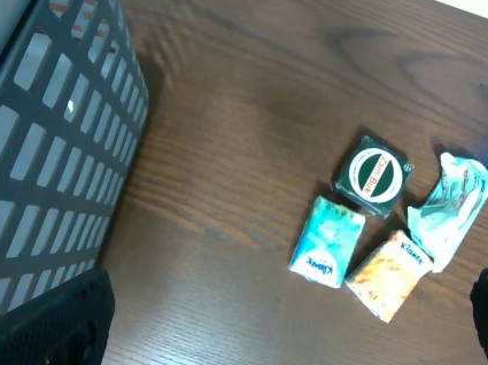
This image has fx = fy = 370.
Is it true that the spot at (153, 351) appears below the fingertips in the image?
Yes.

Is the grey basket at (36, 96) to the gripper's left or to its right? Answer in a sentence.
It's left for the grey basket.

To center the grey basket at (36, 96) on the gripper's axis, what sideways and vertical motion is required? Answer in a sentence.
Go 4.4 inches left and 1.0 inches up.

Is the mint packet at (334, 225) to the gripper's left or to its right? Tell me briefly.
From what I can see, right.

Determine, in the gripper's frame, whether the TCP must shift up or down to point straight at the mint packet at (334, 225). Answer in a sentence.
It's down in the gripper's frame.

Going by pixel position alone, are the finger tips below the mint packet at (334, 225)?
Yes.

